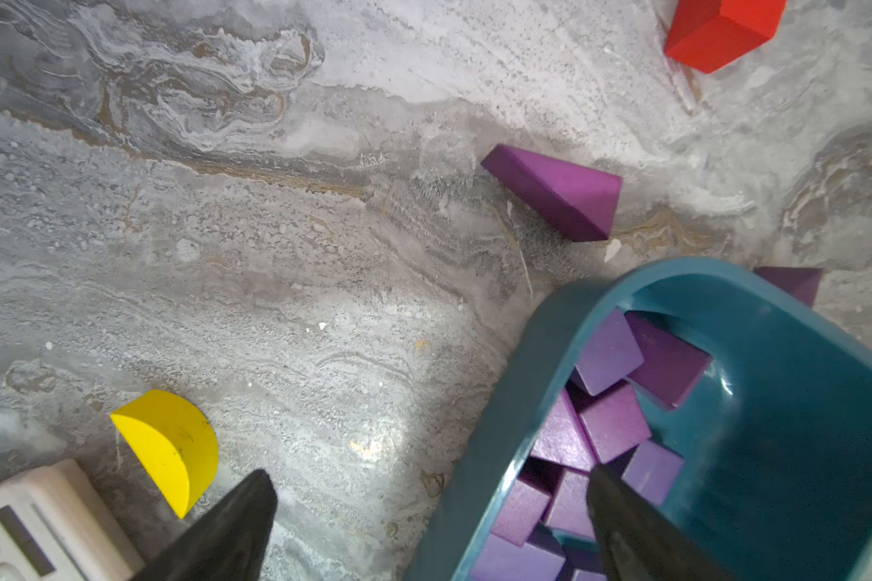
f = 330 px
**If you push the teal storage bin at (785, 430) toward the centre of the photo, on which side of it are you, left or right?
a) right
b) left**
a

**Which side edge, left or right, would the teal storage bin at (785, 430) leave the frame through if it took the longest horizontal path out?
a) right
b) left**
b

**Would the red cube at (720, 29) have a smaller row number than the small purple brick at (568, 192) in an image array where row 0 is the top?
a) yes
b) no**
a

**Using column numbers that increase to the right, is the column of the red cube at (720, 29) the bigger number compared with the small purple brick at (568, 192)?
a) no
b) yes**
b

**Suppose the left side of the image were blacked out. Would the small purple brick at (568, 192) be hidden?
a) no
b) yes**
a

